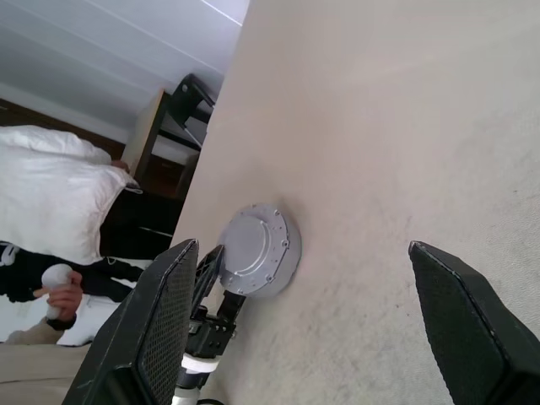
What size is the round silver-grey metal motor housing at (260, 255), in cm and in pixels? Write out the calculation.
Physical size ~ 8.9 cm
Opposite edges: (260, 204), (260, 296)
Size in the image = 296 - 204 = 92 px
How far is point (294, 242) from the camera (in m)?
0.29
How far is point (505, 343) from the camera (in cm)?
6.4
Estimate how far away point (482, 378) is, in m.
0.07
